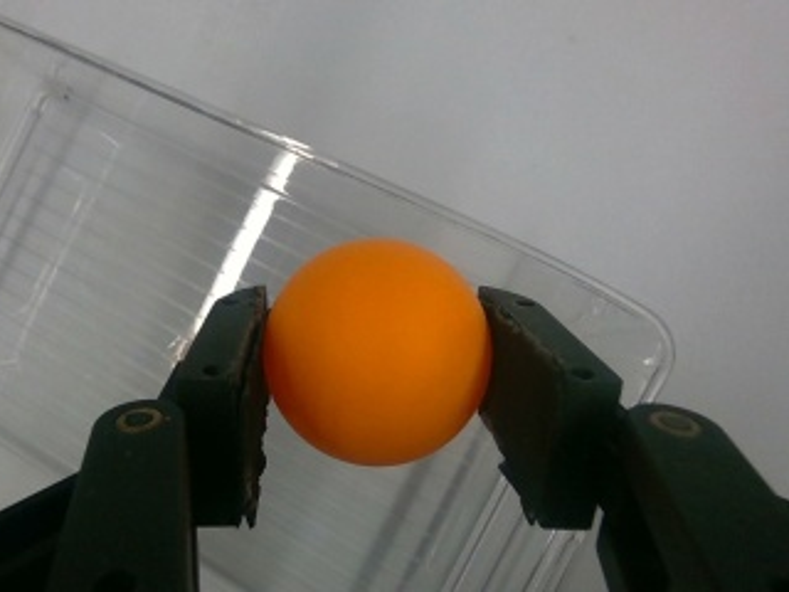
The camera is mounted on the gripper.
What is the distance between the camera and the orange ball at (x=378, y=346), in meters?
0.074
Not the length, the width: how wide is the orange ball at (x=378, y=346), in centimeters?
3.5
